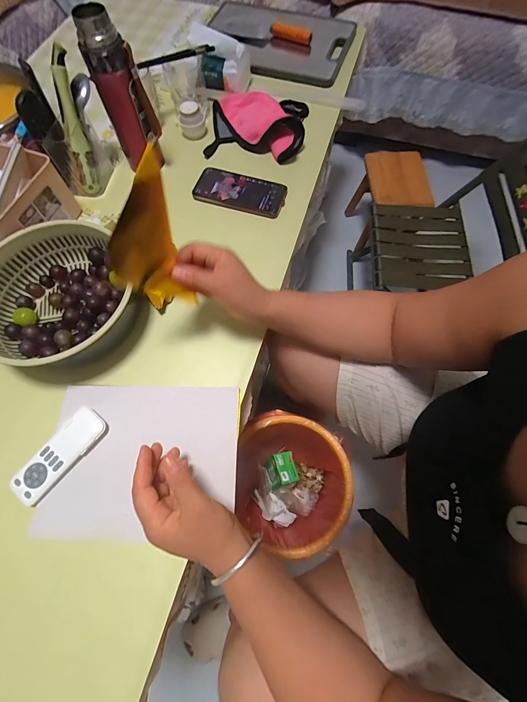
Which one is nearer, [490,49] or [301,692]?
[301,692]

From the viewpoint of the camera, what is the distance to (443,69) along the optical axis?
39.59 inches

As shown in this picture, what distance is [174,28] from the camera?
765 mm

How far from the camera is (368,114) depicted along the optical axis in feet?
3.633

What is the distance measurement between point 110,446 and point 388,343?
0.398 m

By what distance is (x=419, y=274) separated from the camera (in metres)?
0.781

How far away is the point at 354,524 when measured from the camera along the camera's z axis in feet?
2.638

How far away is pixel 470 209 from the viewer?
91.6 centimetres

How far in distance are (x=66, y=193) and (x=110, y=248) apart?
0.334 metres

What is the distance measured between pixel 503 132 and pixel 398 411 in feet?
4.229

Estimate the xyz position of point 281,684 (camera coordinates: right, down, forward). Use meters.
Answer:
(0.016, 0.293, 0.268)

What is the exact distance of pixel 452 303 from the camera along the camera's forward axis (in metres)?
0.316

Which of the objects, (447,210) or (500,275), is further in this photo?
(447,210)

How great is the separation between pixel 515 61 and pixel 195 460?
1464 mm

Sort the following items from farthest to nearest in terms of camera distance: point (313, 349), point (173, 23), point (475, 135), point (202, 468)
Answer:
point (475, 135), point (173, 23), point (313, 349), point (202, 468)

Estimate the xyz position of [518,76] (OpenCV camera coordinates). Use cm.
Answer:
(81.3, -87.4, 97.0)

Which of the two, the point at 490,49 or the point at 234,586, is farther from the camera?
the point at 490,49

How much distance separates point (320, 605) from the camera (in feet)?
1.076

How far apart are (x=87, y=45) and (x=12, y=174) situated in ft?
0.713

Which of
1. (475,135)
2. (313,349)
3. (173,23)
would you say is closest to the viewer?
(313,349)

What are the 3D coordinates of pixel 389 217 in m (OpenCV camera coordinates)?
(0.350, -0.371, 0.843)

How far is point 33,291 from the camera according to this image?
1.584ft

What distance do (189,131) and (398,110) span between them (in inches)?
36.38
